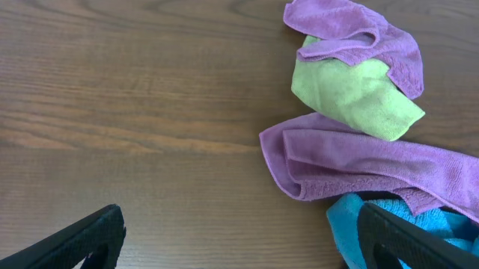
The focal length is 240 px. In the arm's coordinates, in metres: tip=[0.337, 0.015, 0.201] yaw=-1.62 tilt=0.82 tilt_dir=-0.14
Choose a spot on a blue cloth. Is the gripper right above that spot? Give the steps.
Blue cloth: at (450, 225)
Spot straight below the gripper: (220, 229)
Gap right in the image ≈ 0.277 m
Gap up in the image ≈ 0.006 m
Image right, in the arm's axes = (cos(yaw), sin(yaw)) = (cos(-1.62), sin(-1.62)) = (-0.049, -0.999)
Image up, in the arm's axes = (-sin(yaw), cos(yaw)) = (0.999, -0.049)
Move = gap right × image right + gap up × image up = 0.277 × (-0.049, -0.999) + 0.006 × (0.999, -0.049) = (-0.008, -0.277) m
New position = tip + move = (0.337, 0.015) + (-0.008, -0.277) = (0.329, -0.262) m
Length of the move = √((-0.008)² + (-0.277)²) = 0.277 m
Lined up (within 0.02 m)? 0.277 ≥ 0.02, so no
